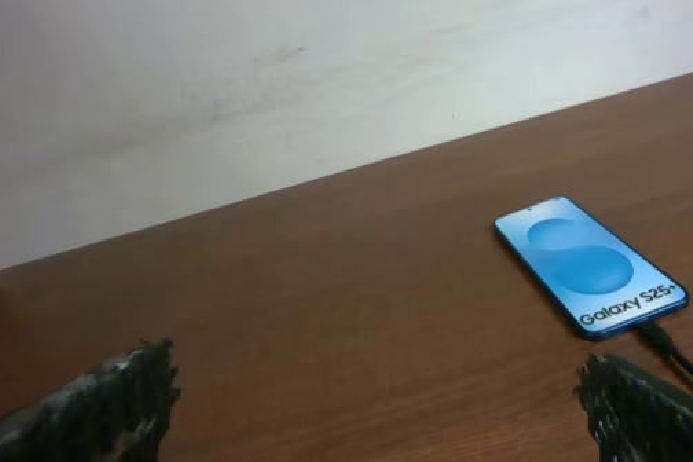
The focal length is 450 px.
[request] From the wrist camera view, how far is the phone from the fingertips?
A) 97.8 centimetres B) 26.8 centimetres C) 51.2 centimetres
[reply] B
